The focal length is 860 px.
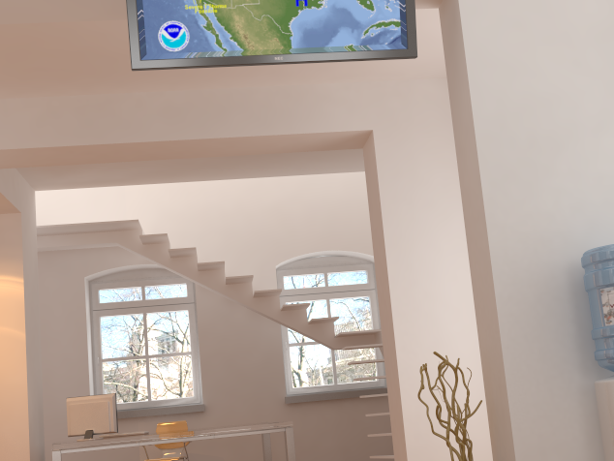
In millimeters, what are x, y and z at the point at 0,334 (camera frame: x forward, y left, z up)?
(8187, 2925, -995)

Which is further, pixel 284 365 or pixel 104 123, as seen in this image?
pixel 284 365

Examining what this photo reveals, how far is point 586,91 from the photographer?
4382mm

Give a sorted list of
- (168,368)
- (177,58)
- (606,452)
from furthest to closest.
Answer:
(168,368) > (177,58) > (606,452)

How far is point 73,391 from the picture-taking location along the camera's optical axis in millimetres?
9994

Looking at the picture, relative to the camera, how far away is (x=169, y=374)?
1219cm

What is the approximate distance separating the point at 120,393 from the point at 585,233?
910cm

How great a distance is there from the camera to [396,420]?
21.7ft

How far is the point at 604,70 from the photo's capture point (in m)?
4.42

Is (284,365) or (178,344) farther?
(178,344)

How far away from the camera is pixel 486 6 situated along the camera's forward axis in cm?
442

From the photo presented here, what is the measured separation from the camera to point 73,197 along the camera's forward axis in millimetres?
10459

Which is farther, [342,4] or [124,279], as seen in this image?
[124,279]

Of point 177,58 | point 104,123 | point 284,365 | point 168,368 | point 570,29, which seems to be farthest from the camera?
point 168,368

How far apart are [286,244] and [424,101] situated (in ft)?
13.3

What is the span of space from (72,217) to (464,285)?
557 centimetres

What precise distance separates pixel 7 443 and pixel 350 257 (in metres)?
4.80

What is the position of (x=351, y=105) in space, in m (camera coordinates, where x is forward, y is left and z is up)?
(6.85, -0.35, 0.99)

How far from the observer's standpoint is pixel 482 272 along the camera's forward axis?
428cm

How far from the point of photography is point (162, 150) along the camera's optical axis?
22.6 feet

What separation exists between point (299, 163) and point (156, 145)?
8.38 ft

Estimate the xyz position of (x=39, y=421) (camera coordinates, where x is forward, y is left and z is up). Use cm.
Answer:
(852, 267, -191)

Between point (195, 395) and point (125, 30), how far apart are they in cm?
585
